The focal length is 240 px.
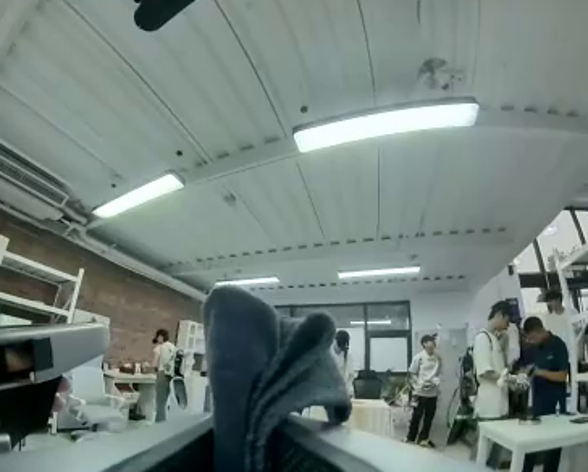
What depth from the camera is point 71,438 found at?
1.287 m

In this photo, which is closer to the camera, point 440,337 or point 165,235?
point 165,235

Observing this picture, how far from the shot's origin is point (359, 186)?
2.651 m

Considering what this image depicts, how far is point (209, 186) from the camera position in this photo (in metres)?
2.597

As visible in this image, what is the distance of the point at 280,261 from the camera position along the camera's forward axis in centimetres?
384.6

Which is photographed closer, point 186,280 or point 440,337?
point 440,337

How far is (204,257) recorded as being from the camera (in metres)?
4.196

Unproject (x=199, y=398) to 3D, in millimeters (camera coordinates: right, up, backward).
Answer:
(-1821, -3226, -3885)

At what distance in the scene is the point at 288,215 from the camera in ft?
10.255

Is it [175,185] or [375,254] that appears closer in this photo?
[175,185]

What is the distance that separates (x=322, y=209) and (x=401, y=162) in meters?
1.031

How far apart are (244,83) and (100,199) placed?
233.7 cm

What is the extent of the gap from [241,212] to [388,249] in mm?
2093

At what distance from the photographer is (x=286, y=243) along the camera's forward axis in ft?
12.255

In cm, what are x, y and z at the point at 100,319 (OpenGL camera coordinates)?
(-245.5, -97.2, -235.9)

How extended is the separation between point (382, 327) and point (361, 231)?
242.7cm

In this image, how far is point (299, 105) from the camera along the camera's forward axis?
1844mm
